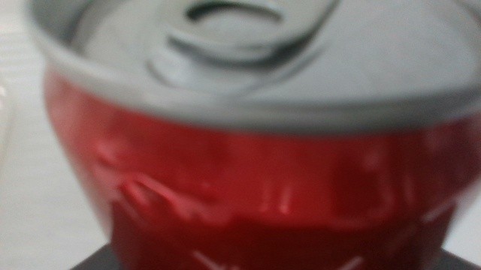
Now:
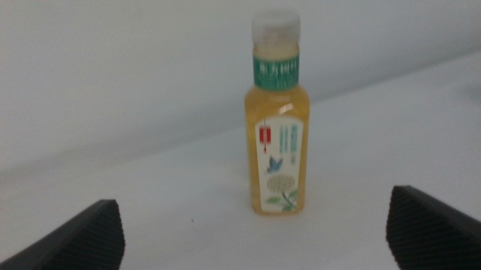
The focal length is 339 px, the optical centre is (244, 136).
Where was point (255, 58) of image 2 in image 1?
out of view
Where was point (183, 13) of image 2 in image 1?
out of view
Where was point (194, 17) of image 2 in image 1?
out of view
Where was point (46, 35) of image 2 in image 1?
out of view
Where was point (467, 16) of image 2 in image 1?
out of view
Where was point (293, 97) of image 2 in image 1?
out of view
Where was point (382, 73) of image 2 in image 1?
out of view
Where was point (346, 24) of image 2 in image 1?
out of view
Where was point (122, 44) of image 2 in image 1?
out of view
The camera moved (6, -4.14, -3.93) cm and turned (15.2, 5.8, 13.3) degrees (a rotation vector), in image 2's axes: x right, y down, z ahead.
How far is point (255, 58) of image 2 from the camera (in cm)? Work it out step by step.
In image 1: out of view, so can't triangulate
Depth ≈ 29.4 cm
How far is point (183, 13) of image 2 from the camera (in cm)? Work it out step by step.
In image 1: out of view, so can't triangulate
Depth ≈ 44.4 cm
